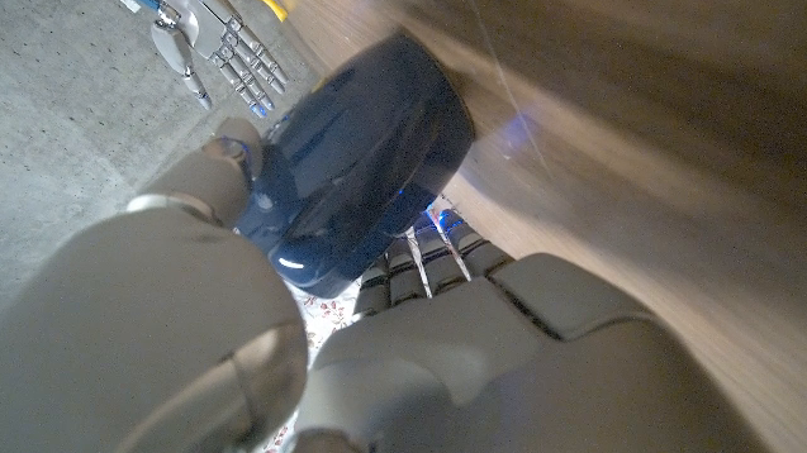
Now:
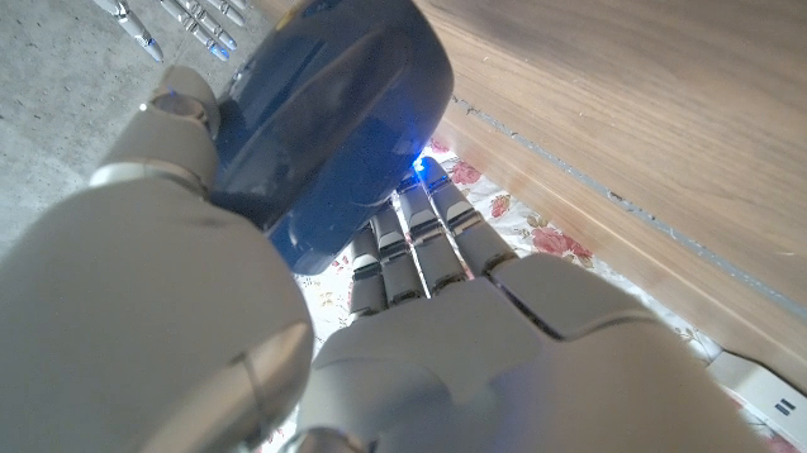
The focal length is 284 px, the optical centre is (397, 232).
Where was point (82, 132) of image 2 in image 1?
[134, 140]
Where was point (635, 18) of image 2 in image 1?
[526, 215]
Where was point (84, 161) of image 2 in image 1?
[128, 164]
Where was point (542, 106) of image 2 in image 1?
[495, 232]
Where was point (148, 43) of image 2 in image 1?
[202, 96]
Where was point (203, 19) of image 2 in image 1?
[251, 85]
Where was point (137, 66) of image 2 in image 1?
[194, 96]
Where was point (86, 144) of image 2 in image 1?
[134, 151]
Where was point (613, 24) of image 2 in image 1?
[517, 211]
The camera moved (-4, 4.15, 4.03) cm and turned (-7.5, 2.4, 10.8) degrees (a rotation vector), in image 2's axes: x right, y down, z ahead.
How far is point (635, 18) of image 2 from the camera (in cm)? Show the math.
Same point in image 1: (526, 215)
Lens distortion: small, but non-square pixels can throw off triangulation
Estimated depth: about 12.2 cm
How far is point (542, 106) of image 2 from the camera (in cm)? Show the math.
Same point in image 1: (495, 232)
Lens distortion: small, but non-square pixels can throw off triangulation
Estimated depth: about 22.6 cm
